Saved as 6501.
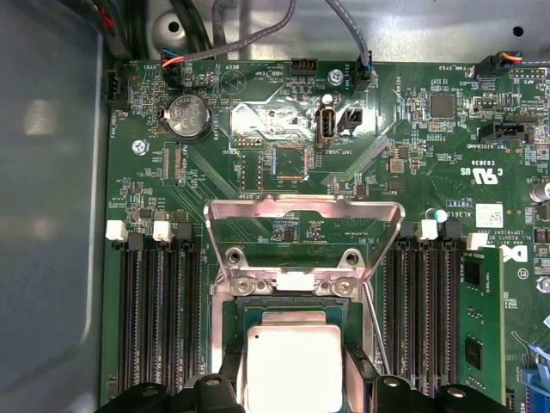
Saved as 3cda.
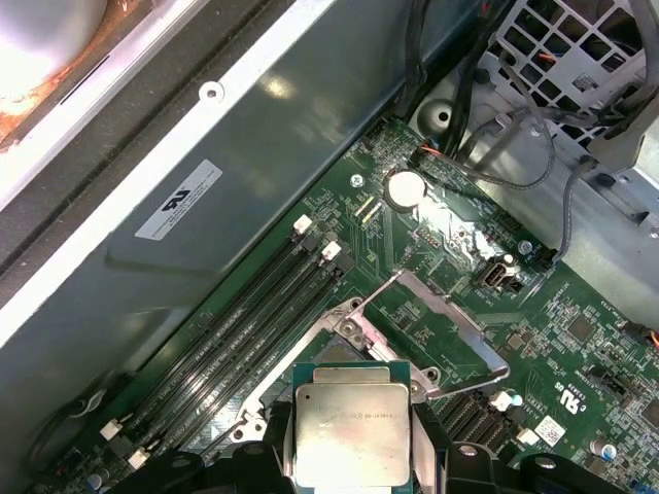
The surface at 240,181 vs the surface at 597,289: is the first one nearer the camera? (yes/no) Yes.
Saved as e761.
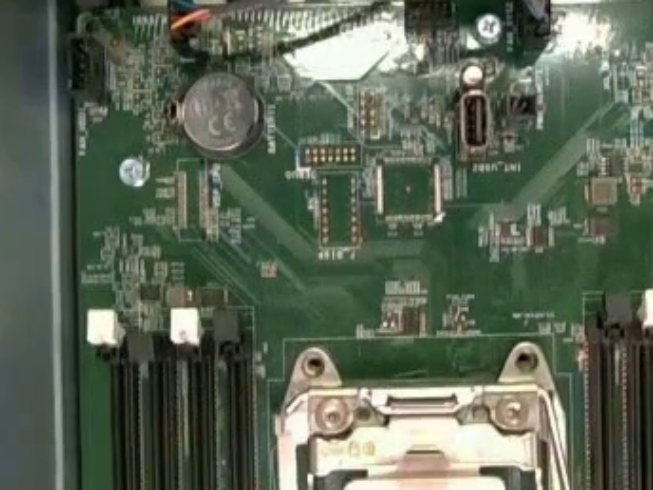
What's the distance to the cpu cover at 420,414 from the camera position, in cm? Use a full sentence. Measured from the camera, the cpu cover at 420,414 is 18.9 cm away.
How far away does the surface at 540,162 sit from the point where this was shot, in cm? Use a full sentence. The estimated depth of the surface at 540,162 from the camera is 19.5 cm.
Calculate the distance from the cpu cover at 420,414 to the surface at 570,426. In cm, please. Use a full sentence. Taking depth into account, the cpu cover at 420,414 and the surface at 570,426 are 4.0 cm apart.
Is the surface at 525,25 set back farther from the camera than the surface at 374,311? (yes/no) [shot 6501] Yes.
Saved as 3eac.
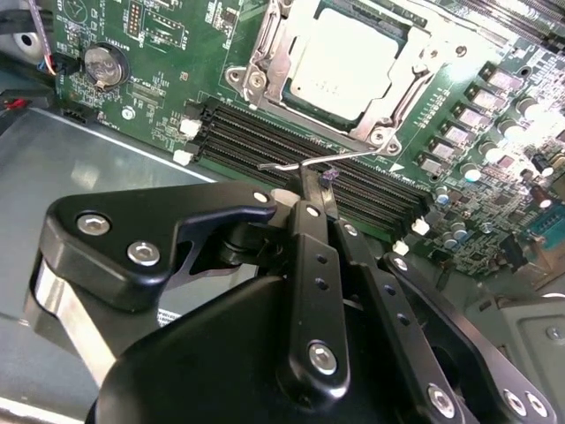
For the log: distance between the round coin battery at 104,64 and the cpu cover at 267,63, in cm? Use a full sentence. The straight-line distance between the round coin battery at 104,64 and the cpu cover at 267,63 is 8.7 cm.
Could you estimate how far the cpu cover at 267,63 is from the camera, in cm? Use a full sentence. From where the picture was taken, the cpu cover at 267,63 is about 17.0 cm away.
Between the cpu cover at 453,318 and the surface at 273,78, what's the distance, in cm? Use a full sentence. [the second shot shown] The vector from the cpu cover at 453,318 to the surface at 273,78 has a length of 16.4 cm.
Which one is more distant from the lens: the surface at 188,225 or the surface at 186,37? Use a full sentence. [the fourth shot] Checking the surface at 188,225 against the surface at 186,37, the farther from the camera turns out to be the surface at 186,37.
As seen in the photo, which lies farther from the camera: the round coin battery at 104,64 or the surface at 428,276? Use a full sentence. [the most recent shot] From the camera's viewpoint, the farther of the round coin battery at 104,64 and the surface at 428,276 is the surface at 428,276.
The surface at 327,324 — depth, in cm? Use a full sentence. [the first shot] From where the picture was taken, the surface at 327,324 is about 14.8 cm away.
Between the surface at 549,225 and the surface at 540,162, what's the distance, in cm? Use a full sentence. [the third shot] The distance separating the surface at 549,225 and the surface at 540,162 is roughly 1.7 cm.
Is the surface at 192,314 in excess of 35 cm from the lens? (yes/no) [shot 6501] No.
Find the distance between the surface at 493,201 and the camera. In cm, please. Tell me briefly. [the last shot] The scene depth at the surface at 493,201 is 20.6 cm.
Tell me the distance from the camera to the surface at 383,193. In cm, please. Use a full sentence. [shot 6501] Relative to the camera, the surface at 383,193 sits at a depth of 16.3 cm.
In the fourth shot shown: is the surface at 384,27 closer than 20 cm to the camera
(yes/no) Yes.
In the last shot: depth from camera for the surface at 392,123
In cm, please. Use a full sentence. Relative to the camera, the surface at 392,123 sits at a depth of 17.9 cm.
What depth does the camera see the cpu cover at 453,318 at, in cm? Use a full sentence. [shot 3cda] Measured from the camera, the cpu cover at 453,318 is 22.3 cm away.
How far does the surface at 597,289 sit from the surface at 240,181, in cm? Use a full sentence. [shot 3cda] Between the surface at 240,181 and the surface at 597,289, the distance is 21.5 cm.
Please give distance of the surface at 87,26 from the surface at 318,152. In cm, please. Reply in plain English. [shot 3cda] Straight-line distance, the surface at 87,26 to the surface at 318,152: 17.4 cm.
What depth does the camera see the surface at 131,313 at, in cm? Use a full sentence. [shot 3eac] Measured from the camera, the surface at 131,313 is 7.0 cm away.
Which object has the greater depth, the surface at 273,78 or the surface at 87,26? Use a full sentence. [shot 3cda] For the surface at 273,78 versus the surface at 87,26, the deeper object is the surface at 87,26.
